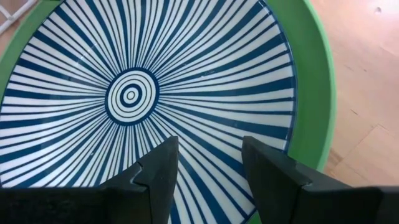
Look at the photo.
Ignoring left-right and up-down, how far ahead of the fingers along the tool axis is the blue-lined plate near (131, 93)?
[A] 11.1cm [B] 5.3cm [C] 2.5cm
B
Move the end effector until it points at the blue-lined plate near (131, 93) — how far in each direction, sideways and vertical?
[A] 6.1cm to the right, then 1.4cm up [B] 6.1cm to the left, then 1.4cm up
B
